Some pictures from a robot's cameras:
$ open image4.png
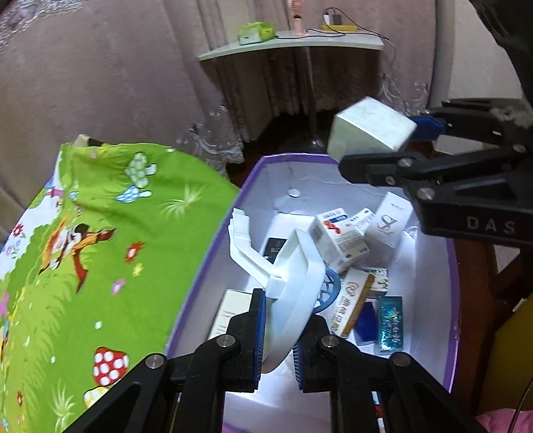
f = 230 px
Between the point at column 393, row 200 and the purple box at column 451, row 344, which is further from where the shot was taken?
the point at column 393, row 200
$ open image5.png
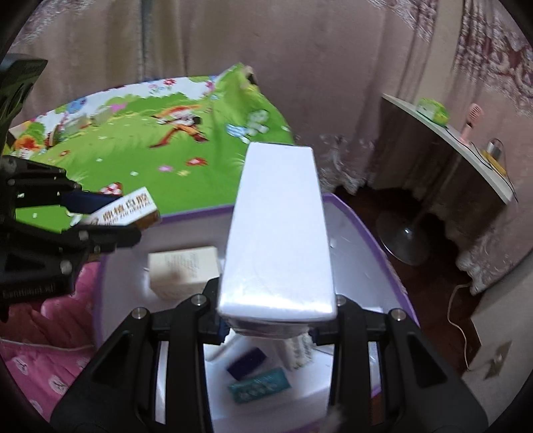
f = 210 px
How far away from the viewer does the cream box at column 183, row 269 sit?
around 237 mm
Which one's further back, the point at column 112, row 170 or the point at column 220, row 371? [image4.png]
the point at column 112, row 170
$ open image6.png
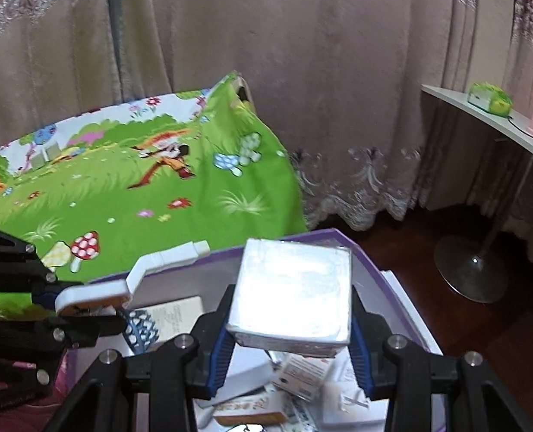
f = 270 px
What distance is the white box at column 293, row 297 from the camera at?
around 92 mm
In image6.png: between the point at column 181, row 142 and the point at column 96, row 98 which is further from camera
the point at column 96, row 98
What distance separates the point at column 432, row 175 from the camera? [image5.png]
around 1075 mm
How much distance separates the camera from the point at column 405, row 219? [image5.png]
around 1166 mm
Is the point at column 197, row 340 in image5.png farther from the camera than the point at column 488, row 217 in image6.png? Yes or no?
no
